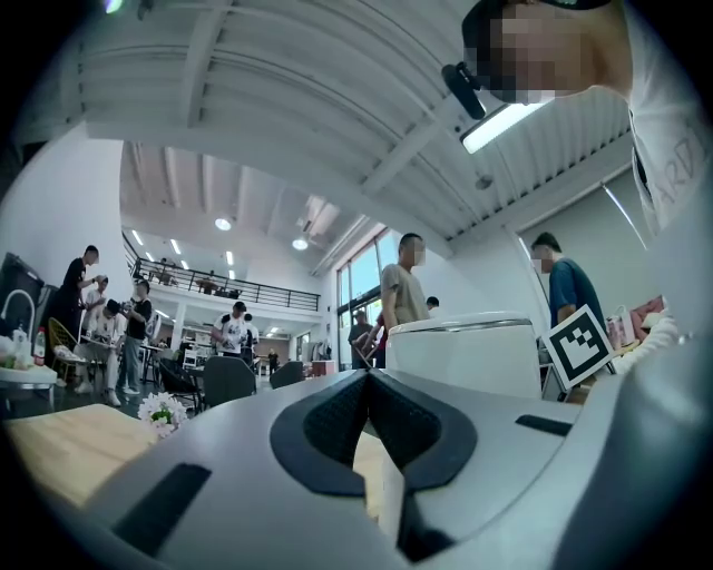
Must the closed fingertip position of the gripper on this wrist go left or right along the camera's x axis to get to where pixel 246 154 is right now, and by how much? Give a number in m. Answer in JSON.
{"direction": "left", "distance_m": 0.998}

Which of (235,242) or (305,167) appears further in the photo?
(235,242)

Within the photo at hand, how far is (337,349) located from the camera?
5.137m

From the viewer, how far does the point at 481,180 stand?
1341 mm

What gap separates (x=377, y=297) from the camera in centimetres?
444.2

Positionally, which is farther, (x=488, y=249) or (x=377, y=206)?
(x=488, y=249)

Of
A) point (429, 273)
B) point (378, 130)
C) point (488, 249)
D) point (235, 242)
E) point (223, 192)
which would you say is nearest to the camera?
point (378, 130)

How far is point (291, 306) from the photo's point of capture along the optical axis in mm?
6054

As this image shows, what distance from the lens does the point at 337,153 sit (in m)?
1.413

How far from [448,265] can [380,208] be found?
1.777 metres

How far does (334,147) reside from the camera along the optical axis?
1353 millimetres

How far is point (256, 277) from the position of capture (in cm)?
573.7

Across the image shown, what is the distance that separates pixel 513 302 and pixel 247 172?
6.822m

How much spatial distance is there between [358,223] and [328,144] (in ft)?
11.351

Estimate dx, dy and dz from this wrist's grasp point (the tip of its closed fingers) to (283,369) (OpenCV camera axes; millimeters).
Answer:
(-717, 737, 1279)

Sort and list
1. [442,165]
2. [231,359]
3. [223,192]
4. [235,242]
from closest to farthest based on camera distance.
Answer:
[231,359] < [442,165] < [223,192] < [235,242]

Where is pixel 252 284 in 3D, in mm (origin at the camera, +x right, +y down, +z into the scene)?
(-3934, 0, 5543)

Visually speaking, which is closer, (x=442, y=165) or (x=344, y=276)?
(x=442, y=165)

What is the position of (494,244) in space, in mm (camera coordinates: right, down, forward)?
(2140, -641, 2226)

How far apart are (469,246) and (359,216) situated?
10.433ft

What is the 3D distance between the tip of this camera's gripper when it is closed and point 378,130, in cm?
185.3

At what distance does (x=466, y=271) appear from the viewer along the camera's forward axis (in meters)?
2.564

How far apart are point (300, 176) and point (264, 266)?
5.577m

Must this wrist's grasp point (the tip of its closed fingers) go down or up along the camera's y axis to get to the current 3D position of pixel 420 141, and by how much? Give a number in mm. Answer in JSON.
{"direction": "up", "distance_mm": 1318}

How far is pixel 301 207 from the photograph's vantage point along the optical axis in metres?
5.263

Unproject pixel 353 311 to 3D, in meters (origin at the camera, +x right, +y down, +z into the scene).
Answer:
(-0.184, 0.813, 5.038)

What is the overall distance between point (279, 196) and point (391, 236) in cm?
385.8
